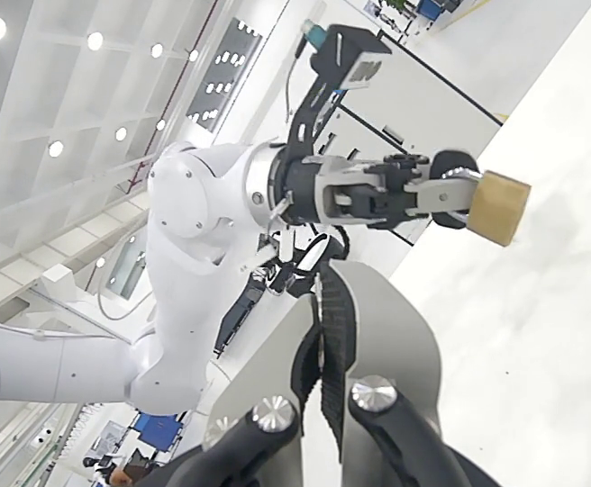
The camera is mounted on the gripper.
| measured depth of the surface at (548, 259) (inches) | 13.0 |
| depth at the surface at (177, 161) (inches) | 15.2 |
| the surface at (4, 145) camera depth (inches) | 170.6 |
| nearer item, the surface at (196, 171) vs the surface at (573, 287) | surface at (573, 287) |
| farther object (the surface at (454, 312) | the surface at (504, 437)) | surface at (454, 312) |
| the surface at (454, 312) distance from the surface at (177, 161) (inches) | 11.7 |
